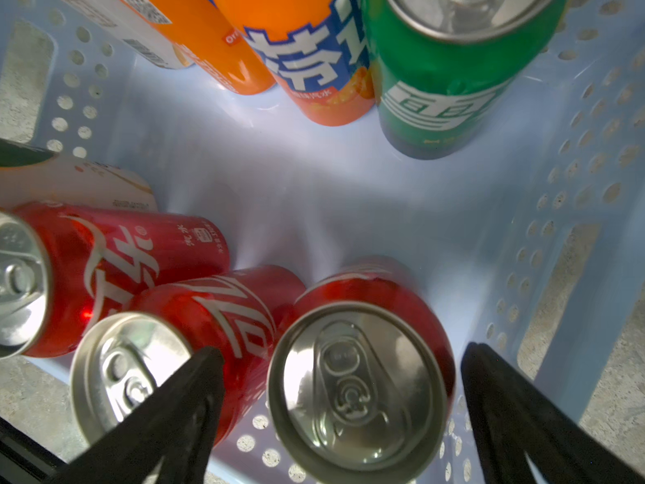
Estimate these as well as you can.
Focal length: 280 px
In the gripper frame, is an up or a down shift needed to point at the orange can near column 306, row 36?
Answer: up
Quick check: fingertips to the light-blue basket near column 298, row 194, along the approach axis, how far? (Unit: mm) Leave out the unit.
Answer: 134
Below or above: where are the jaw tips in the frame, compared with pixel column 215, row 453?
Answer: above
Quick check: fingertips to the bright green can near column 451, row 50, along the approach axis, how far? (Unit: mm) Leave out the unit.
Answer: 39
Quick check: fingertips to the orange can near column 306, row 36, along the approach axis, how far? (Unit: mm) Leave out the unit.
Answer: 68
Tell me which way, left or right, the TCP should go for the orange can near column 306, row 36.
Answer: left
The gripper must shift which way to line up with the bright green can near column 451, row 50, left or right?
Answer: right
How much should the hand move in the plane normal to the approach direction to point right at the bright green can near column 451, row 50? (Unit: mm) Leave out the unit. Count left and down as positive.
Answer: [-34, -99]
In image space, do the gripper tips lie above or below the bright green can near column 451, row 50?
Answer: below
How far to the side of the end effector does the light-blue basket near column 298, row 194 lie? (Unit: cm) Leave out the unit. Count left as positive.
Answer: +3.0
